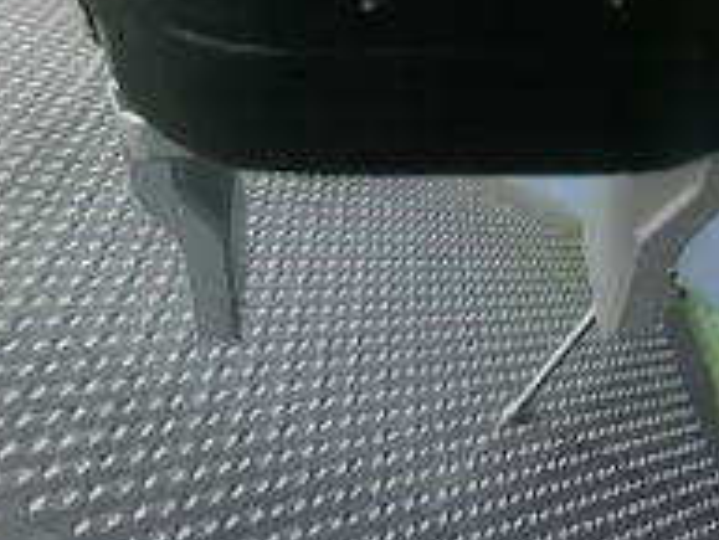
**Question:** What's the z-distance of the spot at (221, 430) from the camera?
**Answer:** Roughly 0.538 m.

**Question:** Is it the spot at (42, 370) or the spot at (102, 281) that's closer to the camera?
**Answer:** The spot at (42, 370).

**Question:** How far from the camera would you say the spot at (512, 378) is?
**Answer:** Roughly 0.746 m.

